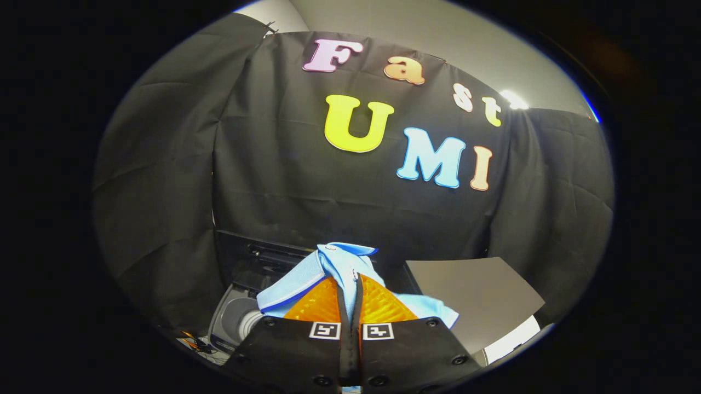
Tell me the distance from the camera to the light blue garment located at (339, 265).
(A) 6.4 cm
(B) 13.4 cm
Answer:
(B)
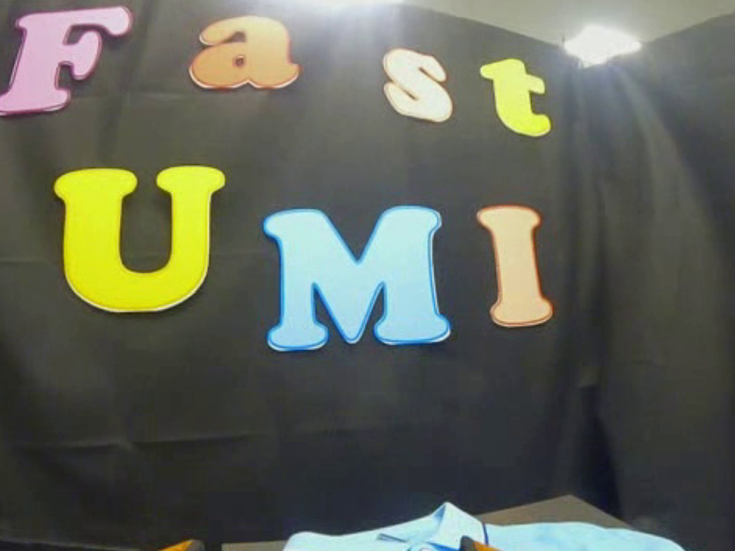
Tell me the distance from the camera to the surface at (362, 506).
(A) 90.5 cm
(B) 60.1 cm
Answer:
(A)
